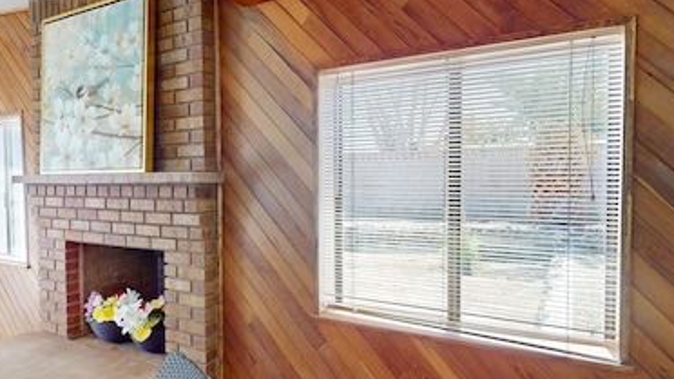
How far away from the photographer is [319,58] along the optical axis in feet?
7.04

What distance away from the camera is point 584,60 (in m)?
1.72

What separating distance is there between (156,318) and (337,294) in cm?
120

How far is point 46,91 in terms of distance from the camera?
9.12ft

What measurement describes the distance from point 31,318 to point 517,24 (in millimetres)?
3702

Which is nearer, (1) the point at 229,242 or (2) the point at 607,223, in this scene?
(2) the point at 607,223

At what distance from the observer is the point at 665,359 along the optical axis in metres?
1.62

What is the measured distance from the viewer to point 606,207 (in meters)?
1.70

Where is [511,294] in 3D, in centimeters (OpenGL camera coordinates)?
(71, -43, -184)

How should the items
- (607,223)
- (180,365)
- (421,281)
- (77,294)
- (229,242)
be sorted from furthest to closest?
1. (77,294)
2. (229,242)
3. (421,281)
4. (607,223)
5. (180,365)

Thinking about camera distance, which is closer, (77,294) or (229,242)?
(229,242)

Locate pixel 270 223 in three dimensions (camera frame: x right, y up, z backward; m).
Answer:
(-0.34, -0.18, -2.27)

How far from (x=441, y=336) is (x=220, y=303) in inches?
46.5

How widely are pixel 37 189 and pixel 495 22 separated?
291 cm

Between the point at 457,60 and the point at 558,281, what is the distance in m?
0.98

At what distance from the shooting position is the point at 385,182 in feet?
6.78

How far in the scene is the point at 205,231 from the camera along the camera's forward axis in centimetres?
232

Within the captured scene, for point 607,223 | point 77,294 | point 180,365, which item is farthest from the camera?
point 77,294

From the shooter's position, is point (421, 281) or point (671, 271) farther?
point (421, 281)

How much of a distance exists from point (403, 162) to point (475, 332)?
793 mm

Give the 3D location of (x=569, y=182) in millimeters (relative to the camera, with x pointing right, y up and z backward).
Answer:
(877, 25, -1734)

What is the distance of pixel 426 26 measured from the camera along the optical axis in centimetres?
195

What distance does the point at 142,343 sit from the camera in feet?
8.59
